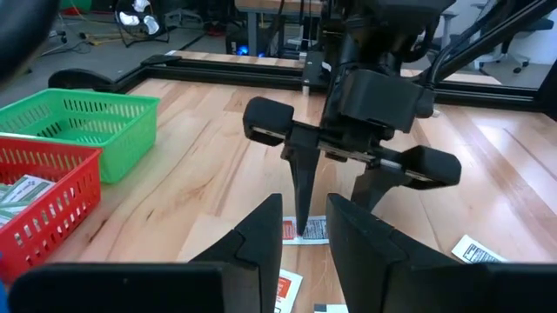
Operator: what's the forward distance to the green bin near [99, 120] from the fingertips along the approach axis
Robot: 26 cm
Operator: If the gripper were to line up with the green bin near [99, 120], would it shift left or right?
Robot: left
